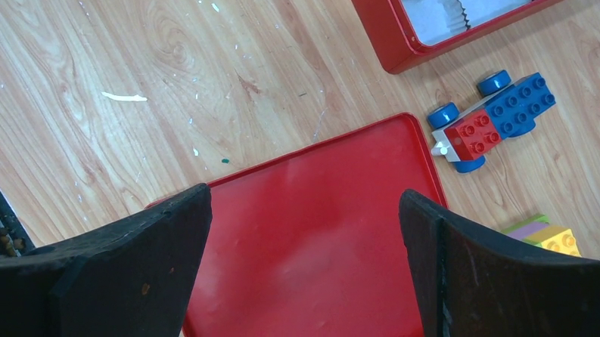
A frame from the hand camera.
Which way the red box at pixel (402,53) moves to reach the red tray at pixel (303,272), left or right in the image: left.
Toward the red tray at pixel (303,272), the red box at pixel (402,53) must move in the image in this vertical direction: down.
